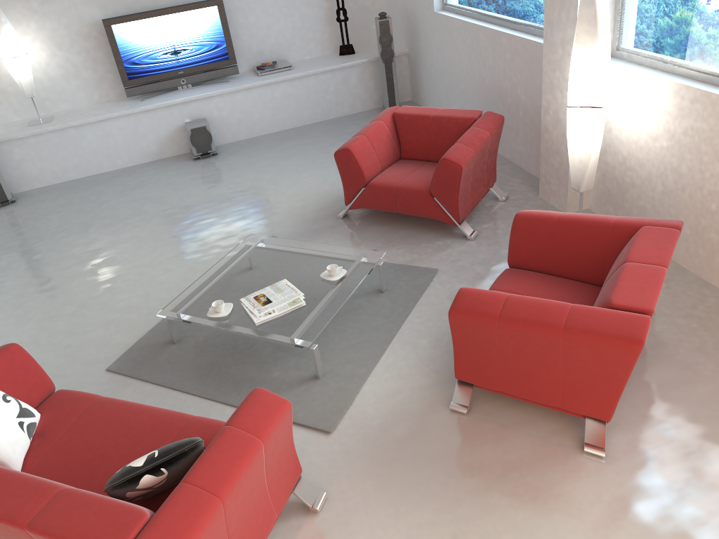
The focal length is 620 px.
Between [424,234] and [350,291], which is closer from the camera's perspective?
[350,291]

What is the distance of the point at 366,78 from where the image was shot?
7.83m

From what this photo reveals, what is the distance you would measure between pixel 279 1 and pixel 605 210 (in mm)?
4902

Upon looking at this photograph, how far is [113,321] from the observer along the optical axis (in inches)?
181

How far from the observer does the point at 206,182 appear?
664 cm

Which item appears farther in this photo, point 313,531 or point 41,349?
point 41,349

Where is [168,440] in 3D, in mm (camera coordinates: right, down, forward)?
(-902, 806, 2935)

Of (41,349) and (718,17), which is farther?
(41,349)

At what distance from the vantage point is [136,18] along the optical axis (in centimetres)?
700

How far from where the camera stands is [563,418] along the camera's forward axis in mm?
3250

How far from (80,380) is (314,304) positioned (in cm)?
161

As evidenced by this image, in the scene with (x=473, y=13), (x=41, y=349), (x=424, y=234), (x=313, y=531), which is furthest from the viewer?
(x=473, y=13)

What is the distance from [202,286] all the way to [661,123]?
10.6 ft

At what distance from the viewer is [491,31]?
577cm

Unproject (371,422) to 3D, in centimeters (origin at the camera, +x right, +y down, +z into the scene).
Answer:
(7, 83, 340)

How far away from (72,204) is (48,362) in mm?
2851

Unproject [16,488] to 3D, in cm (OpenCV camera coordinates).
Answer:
(-129, 83, 235)

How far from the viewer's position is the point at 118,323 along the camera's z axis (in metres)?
4.55

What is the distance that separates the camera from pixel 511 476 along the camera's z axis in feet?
9.80

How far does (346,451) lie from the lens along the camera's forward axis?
3.25 m

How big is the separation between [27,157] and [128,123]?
3.80 feet

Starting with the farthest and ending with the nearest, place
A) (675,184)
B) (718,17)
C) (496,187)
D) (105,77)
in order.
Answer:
(105,77) → (496,187) → (675,184) → (718,17)

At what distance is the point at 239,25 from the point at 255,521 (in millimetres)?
6509
